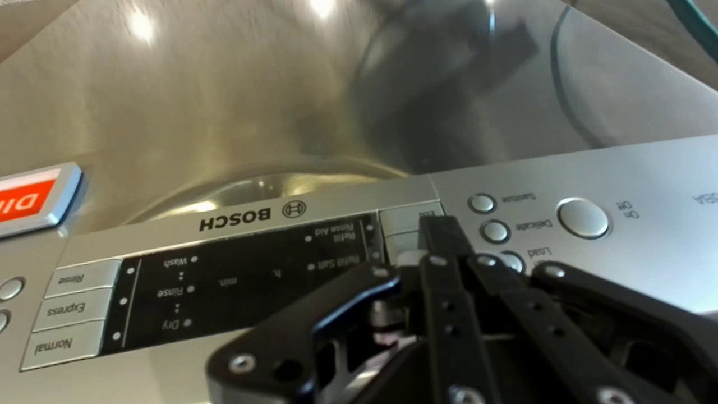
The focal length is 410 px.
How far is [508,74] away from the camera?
1.051 feet

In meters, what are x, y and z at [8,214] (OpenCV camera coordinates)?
(-0.199, 0.006, 0.232)

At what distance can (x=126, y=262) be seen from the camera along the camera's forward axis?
0.187 meters

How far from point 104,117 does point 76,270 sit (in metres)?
0.194

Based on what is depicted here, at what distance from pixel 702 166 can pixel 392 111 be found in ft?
0.591

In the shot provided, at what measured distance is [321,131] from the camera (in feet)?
0.939

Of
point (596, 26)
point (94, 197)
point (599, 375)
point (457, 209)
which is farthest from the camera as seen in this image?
point (596, 26)

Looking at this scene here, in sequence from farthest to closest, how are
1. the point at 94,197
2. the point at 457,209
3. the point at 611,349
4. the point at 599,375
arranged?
the point at 94,197
the point at 457,209
the point at 611,349
the point at 599,375

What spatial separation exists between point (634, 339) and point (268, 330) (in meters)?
0.089

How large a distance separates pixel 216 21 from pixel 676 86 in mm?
465

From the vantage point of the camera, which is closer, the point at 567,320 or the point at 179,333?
the point at 567,320

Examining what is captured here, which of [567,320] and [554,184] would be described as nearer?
[567,320]

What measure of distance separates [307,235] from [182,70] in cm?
28.8

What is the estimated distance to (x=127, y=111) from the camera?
13.28 inches

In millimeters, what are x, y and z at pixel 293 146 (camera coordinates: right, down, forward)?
(-46, -39, 276)

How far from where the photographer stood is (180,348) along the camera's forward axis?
0.524 ft

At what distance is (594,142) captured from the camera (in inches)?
9.69

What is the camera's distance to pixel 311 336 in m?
0.093

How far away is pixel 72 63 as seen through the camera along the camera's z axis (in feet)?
1.418

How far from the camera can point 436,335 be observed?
0.285ft

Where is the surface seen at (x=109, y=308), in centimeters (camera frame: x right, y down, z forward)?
(-10.6, 4.4, 17.3)

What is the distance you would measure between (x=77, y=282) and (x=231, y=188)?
9.0 cm
